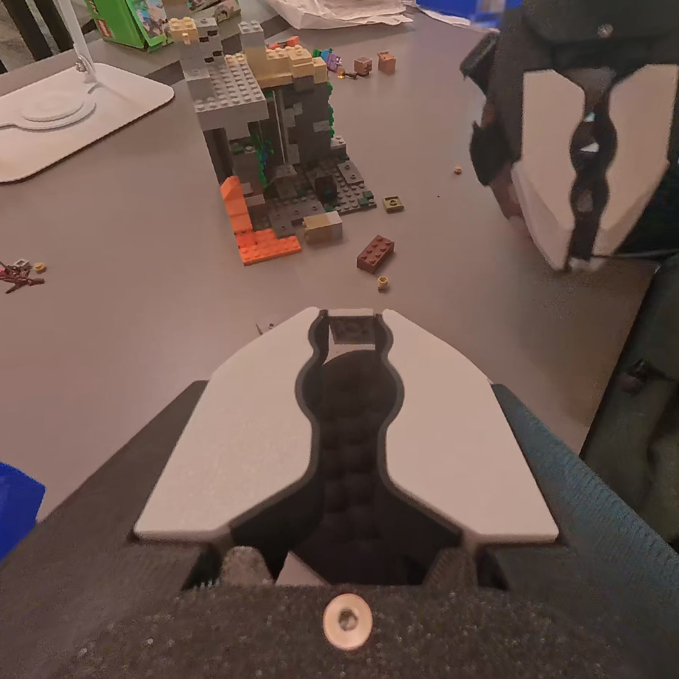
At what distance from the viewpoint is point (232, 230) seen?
0.35 metres

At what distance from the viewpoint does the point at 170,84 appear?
50.9cm

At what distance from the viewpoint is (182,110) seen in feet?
1.55

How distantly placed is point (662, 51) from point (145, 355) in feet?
1.07

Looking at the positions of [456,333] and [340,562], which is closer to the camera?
[340,562]

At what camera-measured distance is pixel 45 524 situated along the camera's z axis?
0.212 ft

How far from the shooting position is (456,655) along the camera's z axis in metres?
0.05

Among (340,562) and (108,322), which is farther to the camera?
(108,322)

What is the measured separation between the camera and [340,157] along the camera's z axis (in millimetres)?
403

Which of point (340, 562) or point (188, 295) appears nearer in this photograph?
point (340, 562)

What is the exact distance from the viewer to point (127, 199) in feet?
1.25

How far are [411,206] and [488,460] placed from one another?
328mm

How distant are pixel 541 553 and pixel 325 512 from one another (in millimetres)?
155

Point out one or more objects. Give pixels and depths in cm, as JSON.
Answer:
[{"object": "brick-built model", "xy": [274, 143], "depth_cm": 37.3}, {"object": "small dark grey plate", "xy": [348, 330], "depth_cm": 14.4}, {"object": "brown brick", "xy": [374, 253], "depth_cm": 31.8}, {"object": "grey table", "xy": [92, 356], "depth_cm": 28.1}, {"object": "tan block", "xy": [323, 227], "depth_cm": 33.0}]

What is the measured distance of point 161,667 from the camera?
45 mm

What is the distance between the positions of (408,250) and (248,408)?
0.27m

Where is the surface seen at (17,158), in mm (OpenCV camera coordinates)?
(-316, -178, 412)

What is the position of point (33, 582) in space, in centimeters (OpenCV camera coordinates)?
(-4.2, 3.4, 5.7)
